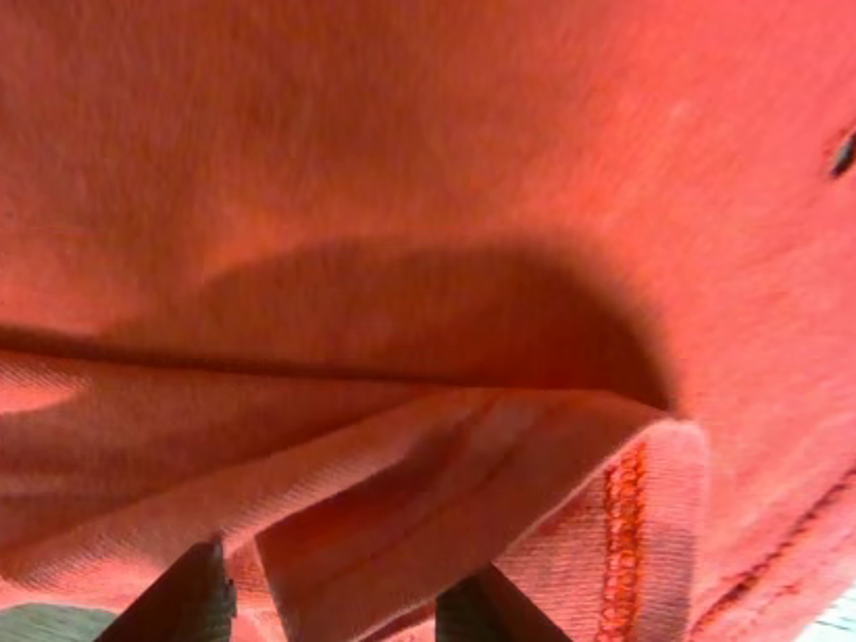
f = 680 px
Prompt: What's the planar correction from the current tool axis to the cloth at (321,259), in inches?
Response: It's 0.1 in to the left and 1.4 in up.

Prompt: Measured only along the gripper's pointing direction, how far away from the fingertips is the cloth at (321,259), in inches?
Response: Close to 1.3 in.

